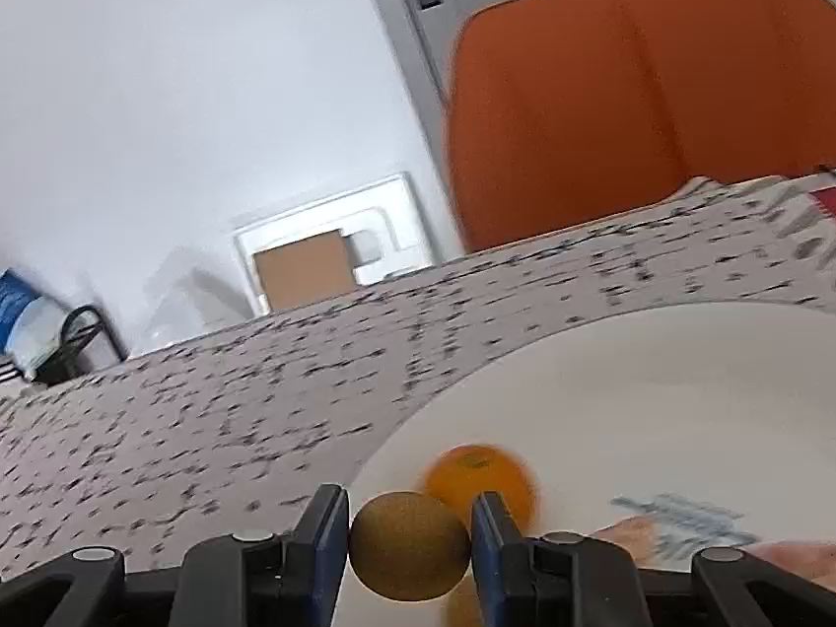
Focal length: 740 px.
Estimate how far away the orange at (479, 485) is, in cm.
24.2
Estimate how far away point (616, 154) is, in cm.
70.1
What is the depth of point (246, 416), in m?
0.407
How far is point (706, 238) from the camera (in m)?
0.394
